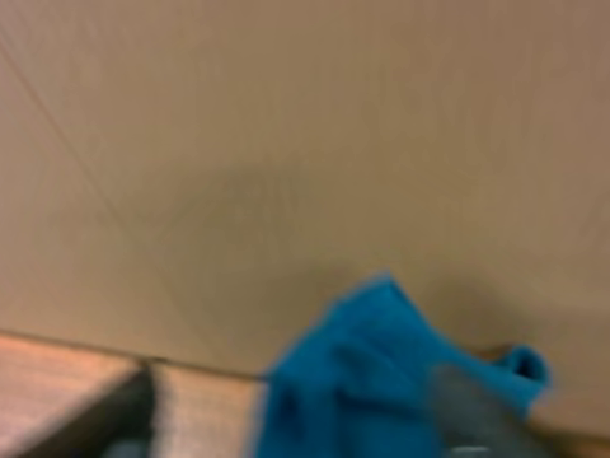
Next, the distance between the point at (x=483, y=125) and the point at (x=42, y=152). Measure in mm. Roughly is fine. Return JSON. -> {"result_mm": 224}
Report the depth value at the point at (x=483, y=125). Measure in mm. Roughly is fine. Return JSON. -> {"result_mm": 153}
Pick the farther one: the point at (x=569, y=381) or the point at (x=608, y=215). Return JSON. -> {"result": "point at (x=569, y=381)"}
